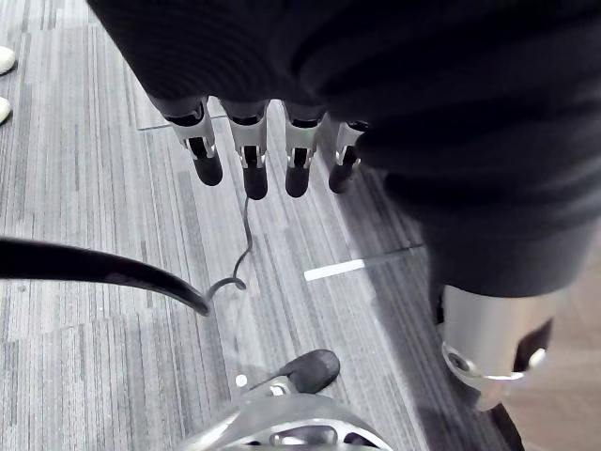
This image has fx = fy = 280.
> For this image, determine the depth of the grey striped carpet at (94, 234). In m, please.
0.607 m
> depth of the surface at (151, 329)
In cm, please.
55.2 cm
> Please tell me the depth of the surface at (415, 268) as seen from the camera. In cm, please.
62.7 cm
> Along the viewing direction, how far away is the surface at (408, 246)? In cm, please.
64.5 cm
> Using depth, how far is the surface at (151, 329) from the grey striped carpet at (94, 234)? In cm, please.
24.6 cm
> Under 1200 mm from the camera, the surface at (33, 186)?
yes
